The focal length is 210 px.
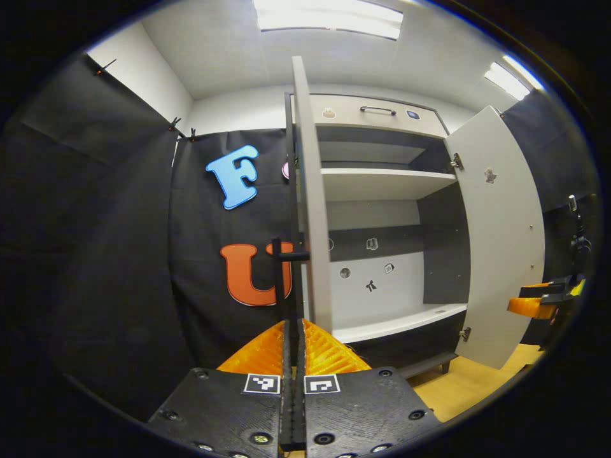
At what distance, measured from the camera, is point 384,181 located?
36.4 centimetres

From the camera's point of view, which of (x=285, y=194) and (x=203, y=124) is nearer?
(x=285, y=194)

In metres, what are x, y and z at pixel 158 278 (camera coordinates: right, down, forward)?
(-0.399, 0.153, 0.431)

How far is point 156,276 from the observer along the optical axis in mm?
430

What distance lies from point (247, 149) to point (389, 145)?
0.446 m

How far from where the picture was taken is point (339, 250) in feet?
1.530

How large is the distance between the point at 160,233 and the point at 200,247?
0.438 feet

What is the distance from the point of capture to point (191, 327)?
0.489 metres

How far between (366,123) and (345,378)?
0.422m

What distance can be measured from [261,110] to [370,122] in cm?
93.0

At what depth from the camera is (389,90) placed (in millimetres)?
1113

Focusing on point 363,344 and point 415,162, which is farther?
point 415,162

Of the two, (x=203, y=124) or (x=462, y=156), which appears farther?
(x=203, y=124)

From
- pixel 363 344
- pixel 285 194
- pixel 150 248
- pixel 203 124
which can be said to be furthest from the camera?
pixel 203 124

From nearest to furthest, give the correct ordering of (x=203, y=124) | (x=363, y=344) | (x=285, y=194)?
(x=363, y=344) < (x=285, y=194) < (x=203, y=124)

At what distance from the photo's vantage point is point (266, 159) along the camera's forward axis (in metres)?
0.614

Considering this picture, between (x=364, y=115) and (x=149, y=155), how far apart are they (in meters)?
0.582

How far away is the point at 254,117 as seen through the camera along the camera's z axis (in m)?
0.962

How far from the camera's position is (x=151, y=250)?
43.0 cm

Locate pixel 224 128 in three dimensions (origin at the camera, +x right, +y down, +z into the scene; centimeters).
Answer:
(-44.4, -63.9, 93.7)

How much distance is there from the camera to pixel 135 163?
14.95 inches

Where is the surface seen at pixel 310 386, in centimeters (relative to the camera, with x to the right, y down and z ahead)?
(0.3, 6.9, 5.6)

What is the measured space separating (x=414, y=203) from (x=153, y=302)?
773 millimetres
